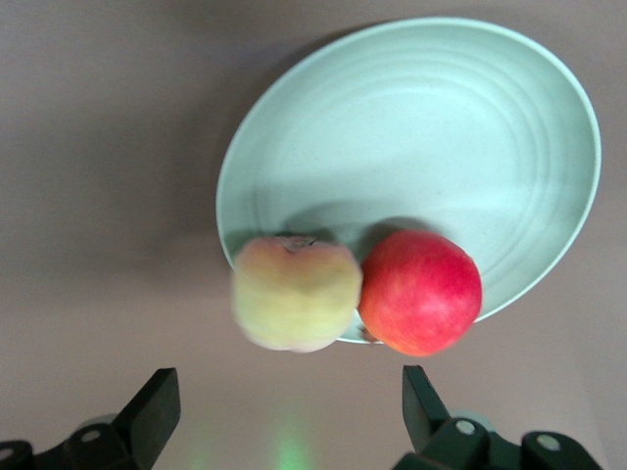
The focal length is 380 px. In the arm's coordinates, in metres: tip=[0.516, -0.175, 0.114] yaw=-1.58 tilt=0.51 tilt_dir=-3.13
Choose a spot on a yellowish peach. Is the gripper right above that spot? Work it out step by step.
Yellowish peach: pixel (294, 295)
Spot straight below the gripper: (294, 273)
Gap right in the picture ≈ 0.000 m
Gap up in the picture ≈ -0.008 m
Picture right, in the arm's axes = (cos(yaw), sin(yaw)) = (cos(-1.58), sin(-1.58)) = (-0.009, -1.000)
Picture up, in the arm's axes = (-sin(yaw), cos(yaw)) = (1.000, -0.009)
Move = gap right × picture right + gap up × picture up = 0.000 × (-0.009, -1.000) + (-0.008) × (1.000, -0.009) = (-0.008, 0.000) m
Target = tip + move = (0.516, -0.175) + (-0.008, 0.000) = (0.508, -0.175) m
Length of the move = √((-0.008)² + 0.000²) = 0.008 m
Lined up (within 0.02 m)? 0.008 < 0.02, so yes
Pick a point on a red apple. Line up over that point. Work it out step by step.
Red apple: pixel (420, 293)
Spot straight below the gripper: (294, 273)
Gap right in the picture ≈ 0.073 m
Gap up in the picture ≈ -0.012 m
Picture right, in the arm's axes = (cos(yaw), sin(yaw)) = (cos(-1.58), sin(-1.58)) = (-0.009, -1.000)
Picture up, in the arm's axes = (-sin(yaw), cos(yaw)) = (1.000, -0.009)
Move = gap right × picture right + gap up × picture up = 0.073 × (-0.009, -1.000) + (-0.012) × (1.000, -0.009) = (-0.013, -0.073) m
Target = tip + move = (0.516, -0.175) + (-0.013, -0.073) = (0.503, -0.248) m
Length of the move = √((-0.013)² + (-0.073)²) = 0.074 m
Lined up already (within 0.02 m)? 0.074 ≥ 0.02, so no
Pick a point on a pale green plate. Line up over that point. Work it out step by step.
Pale green plate: pixel (420, 127)
Spot straight below the gripper: (294, 273)
Gap right in the picture ≈ 0.075 m
Gap up in the picture ≈ 0.066 m
Picture right, in the arm's axes = (cos(yaw), sin(yaw)) = (cos(-1.58), sin(-1.58)) = (-0.009, -1.000)
Picture up, in the arm's axes = (-sin(yaw), cos(yaw)) = (1.000, -0.009)
Move = gap right × picture right + gap up × picture up = 0.075 × (-0.009, -1.000) + 0.066 × (1.000, -0.009) = (0.065, -0.076) m
Target = tip + move = (0.516, -0.175) + (0.065, -0.076) = (0.581, -0.251) m
Length of the move = √(0.065² + (-0.076)²) = 0.100 m
Lined up already (within 0.02 m)? 0.100 ≥ 0.02, so no
